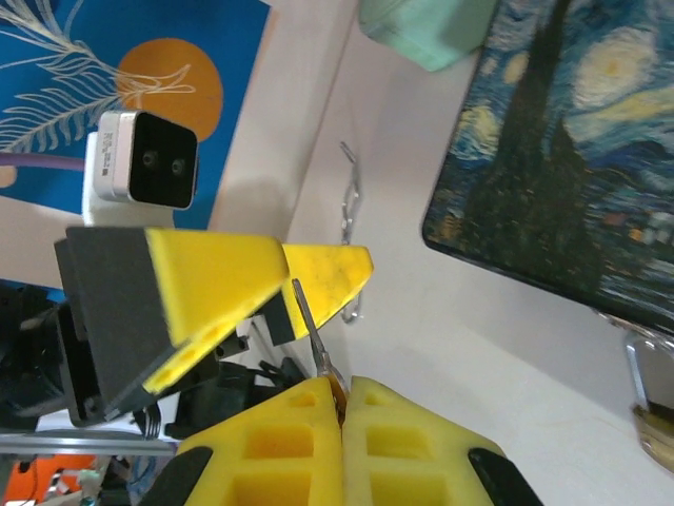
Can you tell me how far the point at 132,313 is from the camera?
118mm

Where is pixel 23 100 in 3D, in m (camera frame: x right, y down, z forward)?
(-0.444, -0.216, 0.585)

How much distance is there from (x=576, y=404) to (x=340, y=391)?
200mm

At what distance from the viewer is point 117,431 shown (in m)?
0.684

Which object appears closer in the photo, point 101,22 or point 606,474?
point 606,474

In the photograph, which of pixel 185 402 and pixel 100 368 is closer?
pixel 100 368

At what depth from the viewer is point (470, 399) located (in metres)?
0.289

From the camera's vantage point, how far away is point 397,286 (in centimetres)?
40.0

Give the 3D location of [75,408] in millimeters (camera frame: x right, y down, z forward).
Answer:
(-84, 51, 133)

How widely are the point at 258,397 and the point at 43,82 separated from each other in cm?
54.3

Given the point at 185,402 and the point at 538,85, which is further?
the point at 185,402

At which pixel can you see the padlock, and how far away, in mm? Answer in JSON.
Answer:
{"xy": [655, 427], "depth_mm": 170}

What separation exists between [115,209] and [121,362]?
0.322 feet

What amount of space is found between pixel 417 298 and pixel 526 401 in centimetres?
13.4

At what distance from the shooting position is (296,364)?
0.568 m

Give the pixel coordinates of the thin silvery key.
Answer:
[313,325]

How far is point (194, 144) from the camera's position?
0.719 feet

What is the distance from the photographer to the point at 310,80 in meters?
0.737

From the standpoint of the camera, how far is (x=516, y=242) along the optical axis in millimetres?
179
